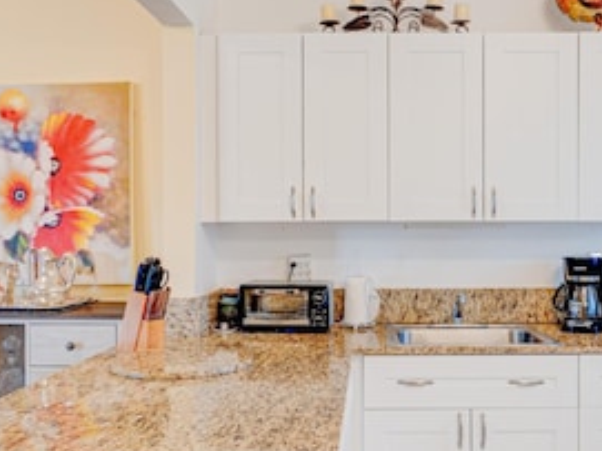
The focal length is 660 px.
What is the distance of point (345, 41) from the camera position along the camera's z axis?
271 cm

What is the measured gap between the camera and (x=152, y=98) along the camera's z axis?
3.10 meters

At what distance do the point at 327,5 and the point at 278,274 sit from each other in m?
1.19

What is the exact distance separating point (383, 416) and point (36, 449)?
141 centimetres

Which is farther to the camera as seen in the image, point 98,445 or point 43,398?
point 43,398

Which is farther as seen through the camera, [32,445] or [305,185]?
[305,185]

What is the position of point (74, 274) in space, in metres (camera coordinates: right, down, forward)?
(-0.98, 0.22, 3.03)

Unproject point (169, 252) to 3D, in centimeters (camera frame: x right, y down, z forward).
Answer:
(-51, 11, 269)

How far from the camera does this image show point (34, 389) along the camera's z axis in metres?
1.74

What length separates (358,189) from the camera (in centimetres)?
272

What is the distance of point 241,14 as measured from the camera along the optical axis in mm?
3052

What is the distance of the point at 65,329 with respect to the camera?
2691 mm

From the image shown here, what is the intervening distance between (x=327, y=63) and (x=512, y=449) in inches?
65.5

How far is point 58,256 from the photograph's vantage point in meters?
3.05

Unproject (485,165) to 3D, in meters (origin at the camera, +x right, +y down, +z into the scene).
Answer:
(0.76, -0.25, 2.66)

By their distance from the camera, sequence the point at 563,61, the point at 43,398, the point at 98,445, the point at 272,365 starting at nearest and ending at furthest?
the point at 98,445 < the point at 43,398 < the point at 272,365 < the point at 563,61

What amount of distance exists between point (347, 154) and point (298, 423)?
4.98ft

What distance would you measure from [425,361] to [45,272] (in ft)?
5.39

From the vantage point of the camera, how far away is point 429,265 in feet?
9.75

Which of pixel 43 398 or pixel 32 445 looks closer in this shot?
pixel 32 445

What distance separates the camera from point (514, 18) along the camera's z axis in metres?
2.92

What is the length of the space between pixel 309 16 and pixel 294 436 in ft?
7.19

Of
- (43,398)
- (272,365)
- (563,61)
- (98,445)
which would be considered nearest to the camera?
(98,445)
